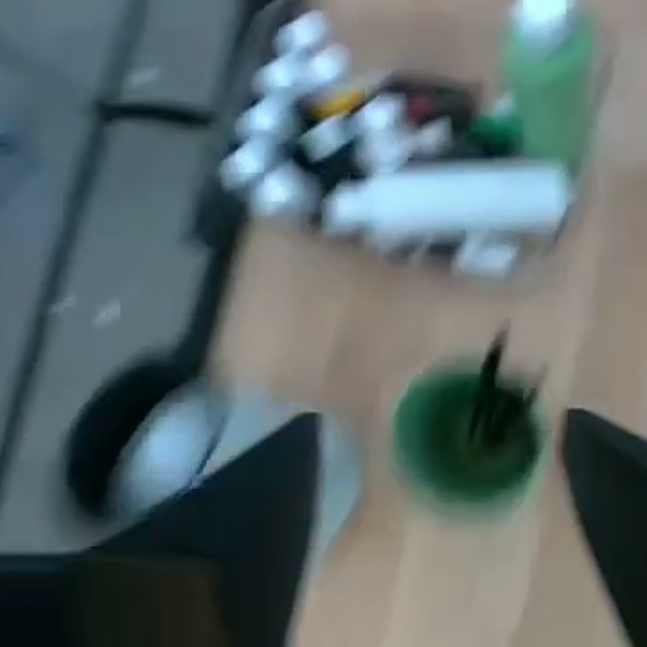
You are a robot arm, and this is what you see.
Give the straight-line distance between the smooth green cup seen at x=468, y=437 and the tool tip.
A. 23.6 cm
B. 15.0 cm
A. 23.6 cm
